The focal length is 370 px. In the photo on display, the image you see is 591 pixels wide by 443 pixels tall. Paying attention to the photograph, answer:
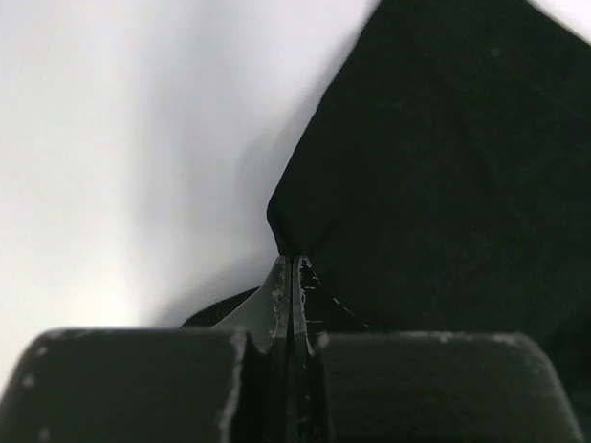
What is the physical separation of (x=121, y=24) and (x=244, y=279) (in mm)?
111

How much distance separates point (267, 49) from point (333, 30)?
25 millimetres

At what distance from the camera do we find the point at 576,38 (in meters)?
0.138

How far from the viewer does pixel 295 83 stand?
14.0 centimetres

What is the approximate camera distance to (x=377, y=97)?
148 mm

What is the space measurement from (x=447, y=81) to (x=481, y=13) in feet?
0.088

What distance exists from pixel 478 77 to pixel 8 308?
230mm

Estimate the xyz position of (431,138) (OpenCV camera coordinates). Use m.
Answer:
(0.056, -0.034, 0.151)

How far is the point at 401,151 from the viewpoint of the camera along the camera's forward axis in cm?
15.2

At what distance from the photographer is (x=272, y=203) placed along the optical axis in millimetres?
155

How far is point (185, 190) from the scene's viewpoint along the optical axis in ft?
0.500

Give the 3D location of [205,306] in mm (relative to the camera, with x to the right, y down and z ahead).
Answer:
(-41, 39, 166)

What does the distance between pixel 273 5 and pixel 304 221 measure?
85 mm

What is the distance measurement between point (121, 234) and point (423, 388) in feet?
0.509

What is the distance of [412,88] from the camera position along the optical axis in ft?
0.480

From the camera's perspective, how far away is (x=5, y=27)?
0.449ft

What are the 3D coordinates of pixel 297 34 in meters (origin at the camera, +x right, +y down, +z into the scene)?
(0.001, -0.069, 0.136)

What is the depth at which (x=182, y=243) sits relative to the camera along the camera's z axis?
0.159 m
